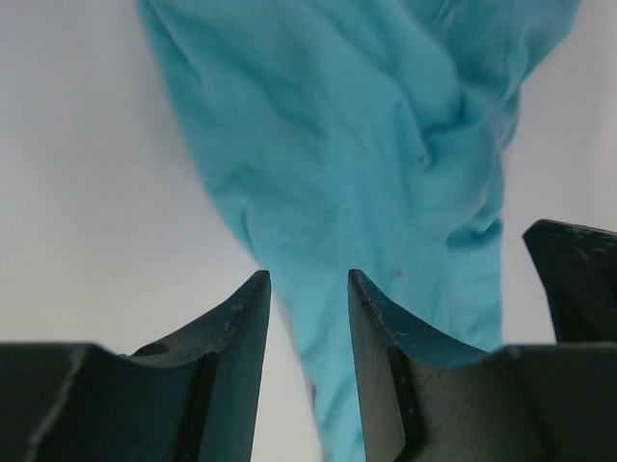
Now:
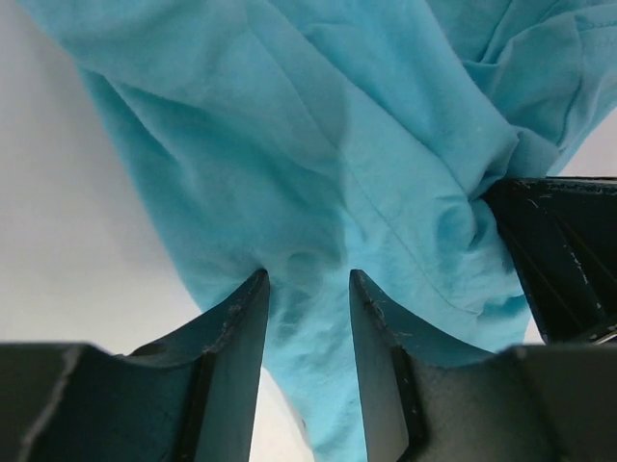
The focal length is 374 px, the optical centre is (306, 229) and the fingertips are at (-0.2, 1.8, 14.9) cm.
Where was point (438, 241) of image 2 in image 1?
[400, 162]
